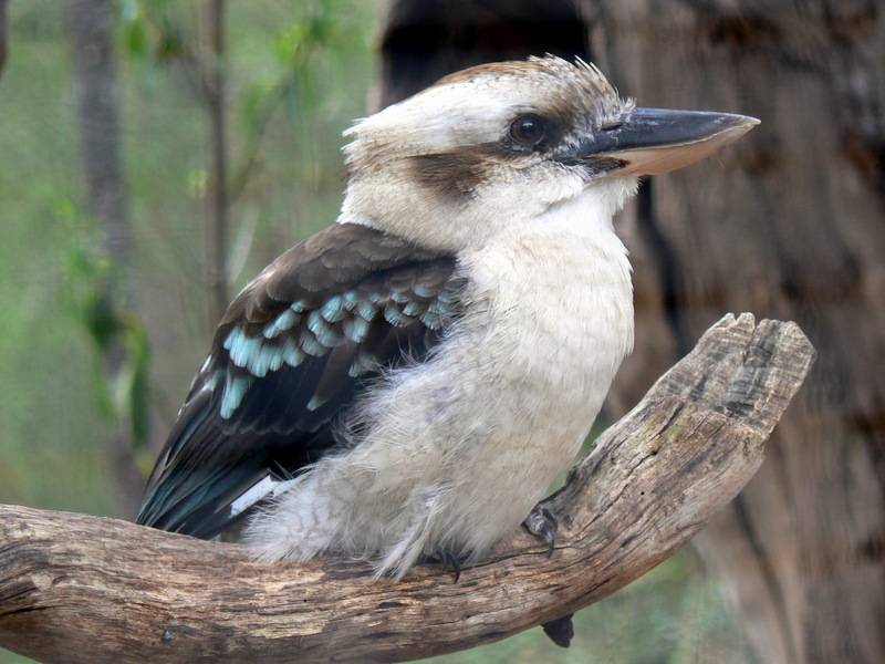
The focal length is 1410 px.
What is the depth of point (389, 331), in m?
0.534
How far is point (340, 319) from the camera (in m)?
0.540
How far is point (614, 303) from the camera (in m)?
0.541
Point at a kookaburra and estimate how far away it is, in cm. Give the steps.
Pixel: (430, 327)
Edges: (245, 539), (630, 101)
Size in pixels = √((630 − 245)² + (539 − 101)²) = 583 px
Physical size ≈ 22.5 cm
Distance = focal length × physical size ÷ size in pixels = 1410 × 22.5 ÷ 583 = 54.4 cm
